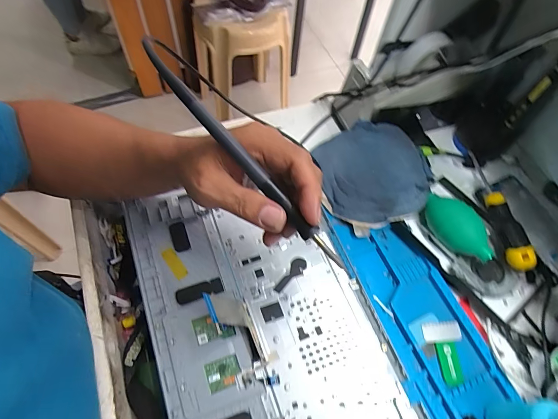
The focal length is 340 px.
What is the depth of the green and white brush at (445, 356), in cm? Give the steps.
Edges: (434, 321), (457, 386)
Real size across the view: about 7.6 cm
Apparent size = sqrt((457 - 434)^2 + (386 - 321)^2) = 69 px
Depth = focal length * real size / apparent size = 340 * 7.6 / 69 = 37.4 cm
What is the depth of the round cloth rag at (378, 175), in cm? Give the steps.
Edges: (322, 175), (432, 175)
Real size across the view: about 15.0 cm
Apparent size = 432 - 322 = 110 px
Depth = focal length * real size / apparent size = 340 * 15.0 / 110 = 46.4 cm
